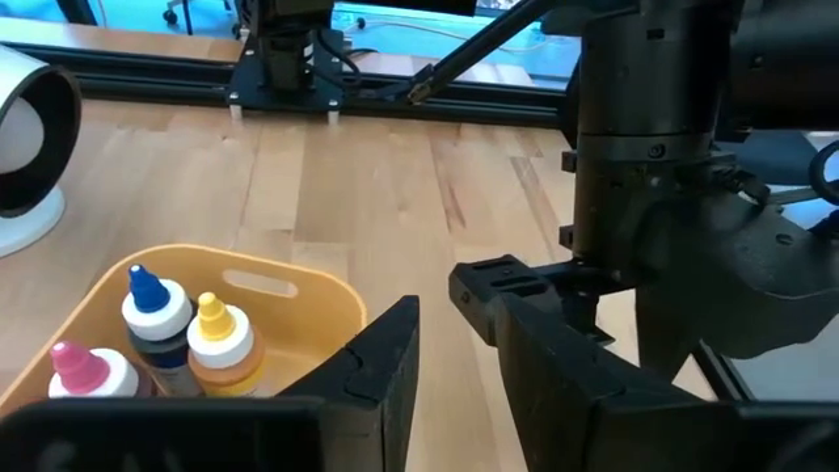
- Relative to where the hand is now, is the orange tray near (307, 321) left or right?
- Left
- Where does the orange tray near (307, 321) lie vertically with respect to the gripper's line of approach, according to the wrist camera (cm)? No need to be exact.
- 9 cm down
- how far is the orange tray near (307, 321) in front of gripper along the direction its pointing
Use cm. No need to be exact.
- 14 cm
